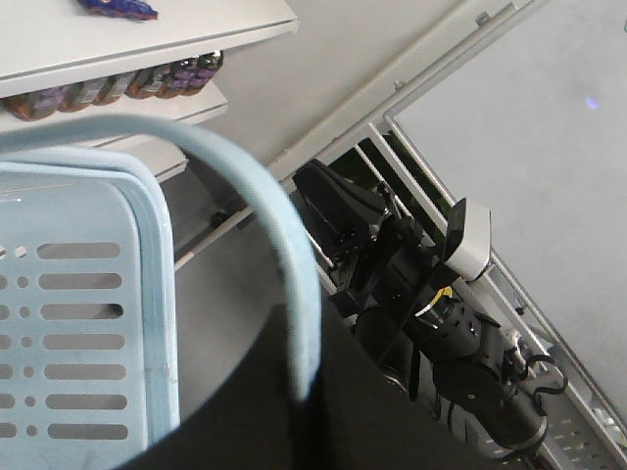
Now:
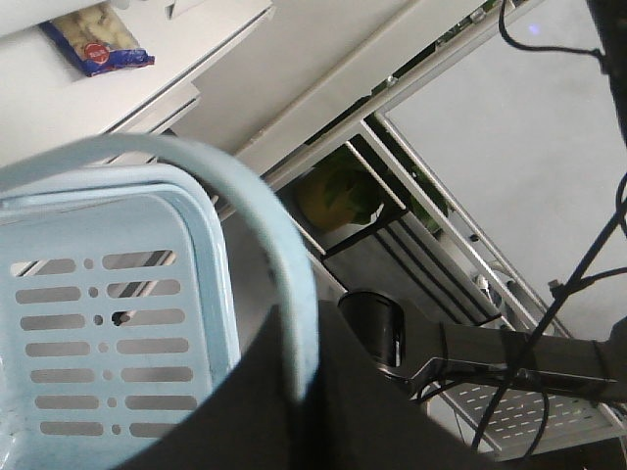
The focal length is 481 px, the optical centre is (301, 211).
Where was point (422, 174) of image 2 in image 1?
[429, 181]
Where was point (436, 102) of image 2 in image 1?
[444, 105]
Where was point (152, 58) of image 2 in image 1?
[155, 12]
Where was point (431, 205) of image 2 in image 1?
[437, 213]
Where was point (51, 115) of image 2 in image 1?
[45, 30]
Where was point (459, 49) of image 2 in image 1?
[466, 50]
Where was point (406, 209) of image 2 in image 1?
[412, 219]
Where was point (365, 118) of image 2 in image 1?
[374, 121]
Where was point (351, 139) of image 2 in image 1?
[360, 143]
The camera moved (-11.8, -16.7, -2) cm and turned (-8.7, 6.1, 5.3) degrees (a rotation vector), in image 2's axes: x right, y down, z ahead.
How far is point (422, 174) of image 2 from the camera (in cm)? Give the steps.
Same point in image 1: (429, 181)
Lens distortion: small
Without the rotation = (429, 181) rotated by (8.7, -6.1, -5.3) degrees = (371, 98)
Disparity in y = 98 - 174 = -76 px
Pixels from centre = 98 - 211 = -113 px
Depth = (focal length · move down - pixels from centre · move ahead) / disparity = (481 · (-16.7) - (-113) · (-2)) / (-76) = (-8032.7 - 226) / (-76) = -8258.7 / (-76) = 108.7 cm
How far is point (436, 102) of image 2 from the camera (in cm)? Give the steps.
Same point in image 1: (444, 105)
Lens distortion: small
Without the rotation = (444, 105) rotated by (8.7, -6.1, -5.3) degrees = (381, 18)
Disparity in y = 18 - 102 = -84 px
Pixels from centre = 18 - 211 = -193 px
Depth = (focal length · move down - pixels from centre · move ahead) / disparity = (481 · (-16.7) - (-193) · (-2)) / (-84) = (-8032.7 - 386) / (-84) = -8418.7 / (-84) = 100.2 cm
